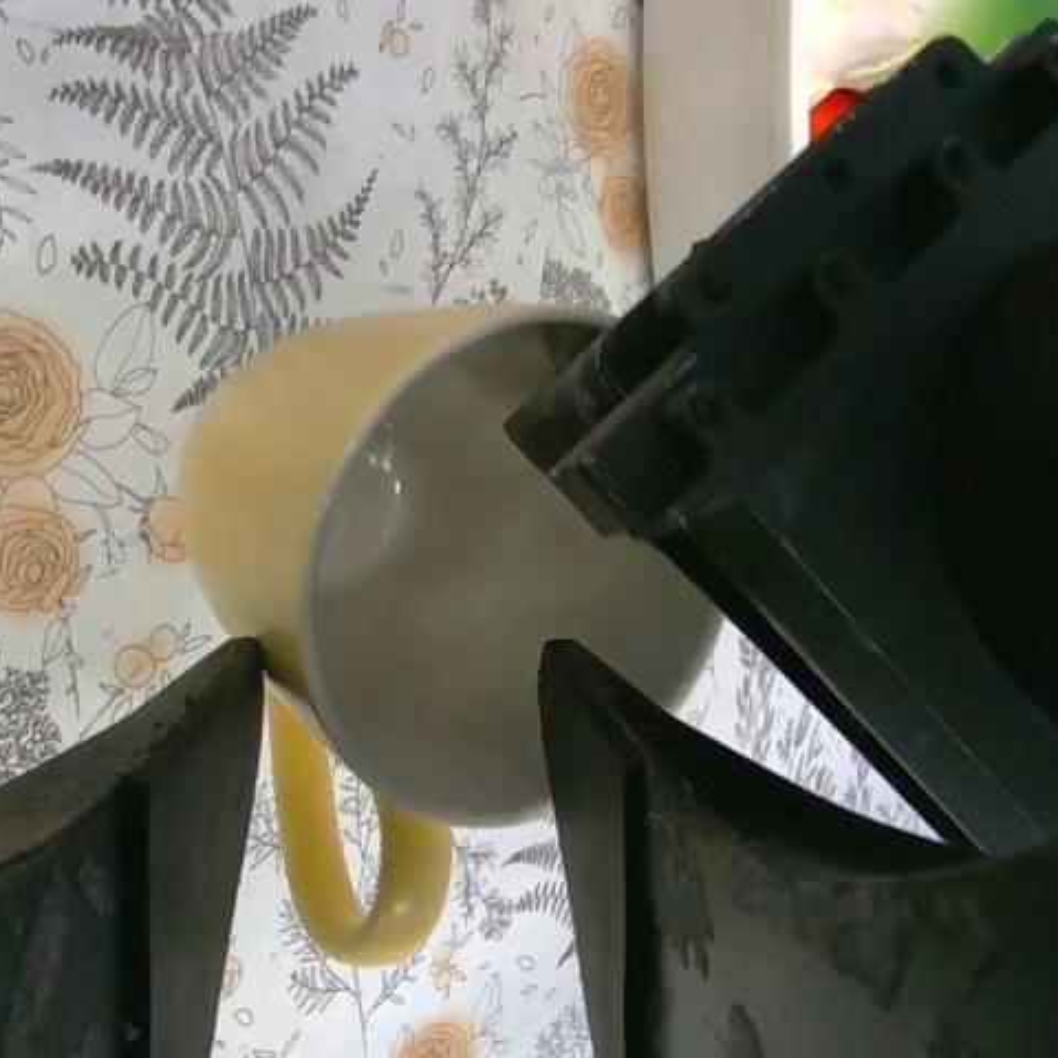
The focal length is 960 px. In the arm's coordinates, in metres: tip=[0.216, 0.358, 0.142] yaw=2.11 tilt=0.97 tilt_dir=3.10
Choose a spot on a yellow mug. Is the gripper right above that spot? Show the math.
Yellow mug: pixel (393, 552)
Spot straight below the gripper: (95, 565)
Offset right in the picture: about 0.022 m
Offset up in the picture: about 0.012 m
Picture right, in the arm's axes = (cos(yaw), sin(yaw)) = (cos(2.11), sin(2.11)) = (-0.513, 0.858)
Picture up, in the arm's axes = (-sin(yaw), cos(yaw)) = (-0.858, -0.513)
Move = offset right * picture right + offset up * picture up = 0.022 * (-0.513, 0.858) + 0.012 * (-0.858, -0.513) = (-0.022, 0.013) m
Goal = tip + move = (0.216, 0.358) + (-0.022, 0.013) = (0.194, 0.371) m
Length of the move = sqrt((-0.022)^2 + 0.013^2) = 0.026 m
Lined up (within 0.02 m)? 0.026 >= 0.02, so no
